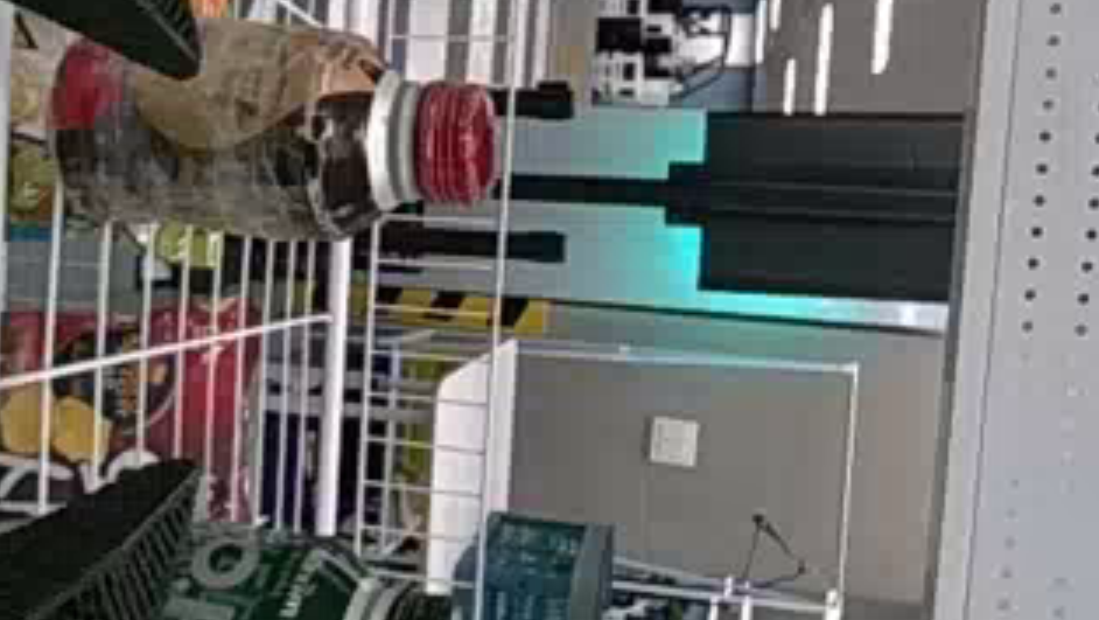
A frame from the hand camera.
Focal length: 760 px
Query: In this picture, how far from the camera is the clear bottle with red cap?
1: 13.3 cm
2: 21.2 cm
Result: 2
